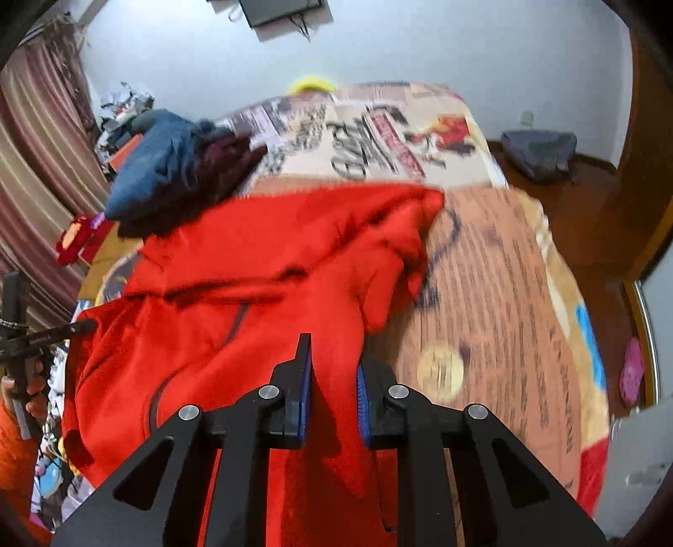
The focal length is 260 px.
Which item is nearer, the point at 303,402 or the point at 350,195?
the point at 303,402

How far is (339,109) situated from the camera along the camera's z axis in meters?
0.547

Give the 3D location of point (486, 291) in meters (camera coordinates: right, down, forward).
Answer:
(0.127, 0.011, 0.180)

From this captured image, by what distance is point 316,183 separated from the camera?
1.272 feet

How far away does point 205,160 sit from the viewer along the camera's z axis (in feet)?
1.160

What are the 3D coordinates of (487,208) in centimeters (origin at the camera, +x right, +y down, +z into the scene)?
(18.5, -8.2, 25.3)

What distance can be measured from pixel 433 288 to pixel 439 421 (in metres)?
0.150

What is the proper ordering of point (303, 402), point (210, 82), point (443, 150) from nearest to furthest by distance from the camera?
point (303, 402)
point (443, 150)
point (210, 82)

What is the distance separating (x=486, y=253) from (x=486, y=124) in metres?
1.450

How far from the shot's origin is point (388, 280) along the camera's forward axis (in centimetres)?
17.6

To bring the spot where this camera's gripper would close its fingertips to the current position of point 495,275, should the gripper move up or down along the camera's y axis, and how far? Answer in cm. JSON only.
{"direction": "up", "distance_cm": 3.9}

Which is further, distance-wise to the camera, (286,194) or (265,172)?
(265,172)

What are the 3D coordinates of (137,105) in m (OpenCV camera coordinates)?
(-1.321, -1.199, 1.117)

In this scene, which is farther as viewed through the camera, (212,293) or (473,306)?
(212,293)

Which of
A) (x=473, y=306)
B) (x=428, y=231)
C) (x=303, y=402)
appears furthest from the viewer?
(x=428, y=231)

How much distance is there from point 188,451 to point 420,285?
0.197m

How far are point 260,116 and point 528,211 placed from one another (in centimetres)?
70.8

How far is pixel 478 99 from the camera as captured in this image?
0.982m

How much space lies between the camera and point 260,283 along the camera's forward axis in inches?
10.23

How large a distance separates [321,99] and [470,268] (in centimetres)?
63.6

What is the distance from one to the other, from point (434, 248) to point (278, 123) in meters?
0.608

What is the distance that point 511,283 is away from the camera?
17.8cm

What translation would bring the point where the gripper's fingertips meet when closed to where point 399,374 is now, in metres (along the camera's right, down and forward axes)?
(0.044, 0.024, 0.022)

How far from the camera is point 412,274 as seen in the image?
0.207 m

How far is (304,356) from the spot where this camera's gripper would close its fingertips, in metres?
0.035

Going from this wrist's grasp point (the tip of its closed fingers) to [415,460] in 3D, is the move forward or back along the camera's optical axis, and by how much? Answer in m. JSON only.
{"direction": "back", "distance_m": 0.080}

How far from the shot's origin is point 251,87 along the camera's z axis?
46.18 inches
